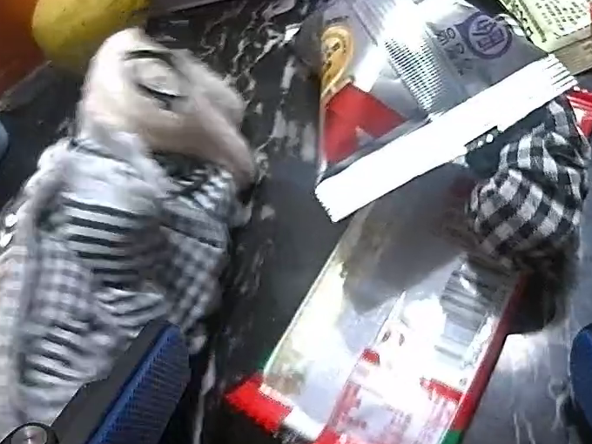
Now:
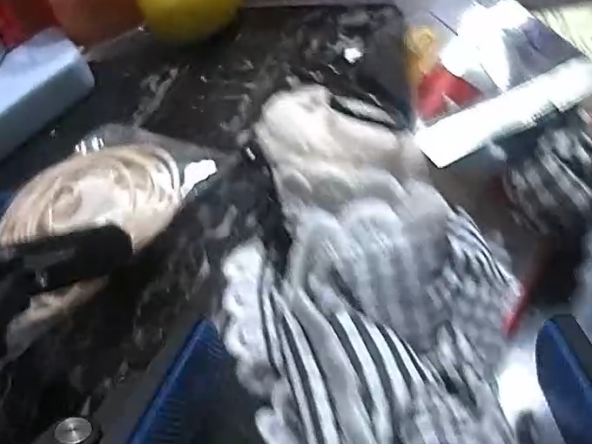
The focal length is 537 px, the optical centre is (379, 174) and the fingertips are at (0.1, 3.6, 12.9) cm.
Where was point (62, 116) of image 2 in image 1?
out of view
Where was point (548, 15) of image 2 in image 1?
out of view
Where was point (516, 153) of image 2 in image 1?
[480, 168]
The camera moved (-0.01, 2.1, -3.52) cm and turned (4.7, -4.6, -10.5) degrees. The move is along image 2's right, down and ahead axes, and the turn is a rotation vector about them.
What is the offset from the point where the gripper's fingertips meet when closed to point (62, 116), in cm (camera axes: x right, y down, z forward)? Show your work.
Match in image 1: out of view, so can't triangulate
Depth by eye: about 27.2 cm
Right of the camera: about -18.4 cm
Down from the camera: about -3.4 cm
Offset = (right, down, depth) - fingertips = (-18.4, -3.4, 27.2) - (0.1, 3.6, 12.9) = (-18.5, -7.0, 14.3) cm
Is that point where the fingertips would close? no
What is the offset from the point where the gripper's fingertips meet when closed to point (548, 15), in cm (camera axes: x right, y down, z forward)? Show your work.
Match in image 1: out of view, so can't triangulate
Depth by eye: about 24.2 cm
Right of the camera: about 8.2 cm
Down from the camera: about -7.7 cm
Offset = (right, down, depth) - fingertips = (8.2, -7.7, 24.2) - (0.1, 3.6, 12.9) = (8.1, -11.3, 11.3) cm
Is that point where the fingertips would close? no
